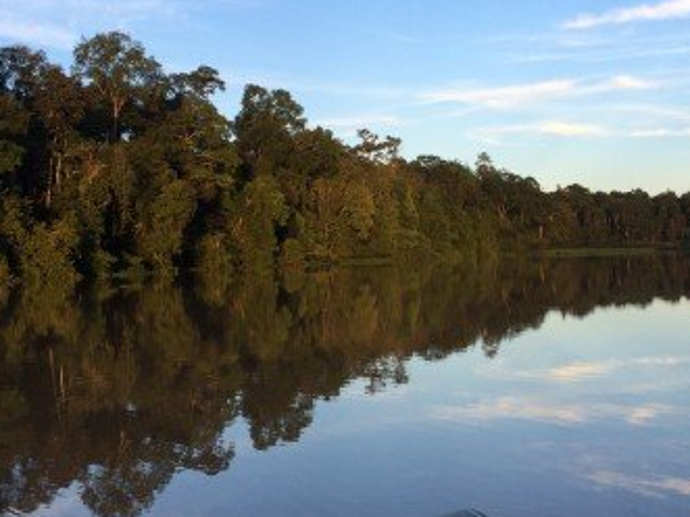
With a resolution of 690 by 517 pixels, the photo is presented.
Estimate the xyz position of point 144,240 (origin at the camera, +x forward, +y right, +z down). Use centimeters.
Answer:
(3697, -745, -69)

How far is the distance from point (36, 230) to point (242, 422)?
24.2 m

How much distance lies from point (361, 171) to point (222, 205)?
12084 millimetres

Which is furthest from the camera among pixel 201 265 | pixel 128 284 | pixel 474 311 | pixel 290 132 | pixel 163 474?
pixel 290 132

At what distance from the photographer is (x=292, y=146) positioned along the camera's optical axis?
4999 cm

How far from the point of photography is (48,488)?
649 centimetres

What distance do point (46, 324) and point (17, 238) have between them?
540 inches

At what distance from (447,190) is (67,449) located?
6665 cm

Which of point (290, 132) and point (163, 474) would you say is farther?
point (290, 132)

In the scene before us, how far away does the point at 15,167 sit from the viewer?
1348 inches

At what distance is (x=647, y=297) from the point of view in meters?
22.6

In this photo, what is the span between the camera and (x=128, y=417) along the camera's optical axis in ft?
28.5

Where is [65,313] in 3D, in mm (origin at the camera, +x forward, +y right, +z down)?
(19870, -5543, 1084)

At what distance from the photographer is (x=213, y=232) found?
138 ft

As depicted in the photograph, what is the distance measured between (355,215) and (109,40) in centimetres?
1653

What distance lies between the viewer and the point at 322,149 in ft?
168

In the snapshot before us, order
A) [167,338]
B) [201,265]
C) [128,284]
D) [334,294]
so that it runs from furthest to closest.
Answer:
[201,265] → [128,284] → [334,294] → [167,338]

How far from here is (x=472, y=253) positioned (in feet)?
222

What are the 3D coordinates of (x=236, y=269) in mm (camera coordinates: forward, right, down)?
(41598, -4553, 463)

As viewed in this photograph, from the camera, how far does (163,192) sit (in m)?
37.3

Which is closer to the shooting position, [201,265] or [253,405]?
[253,405]

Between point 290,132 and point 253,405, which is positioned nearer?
point 253,405

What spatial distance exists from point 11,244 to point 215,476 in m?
25.5
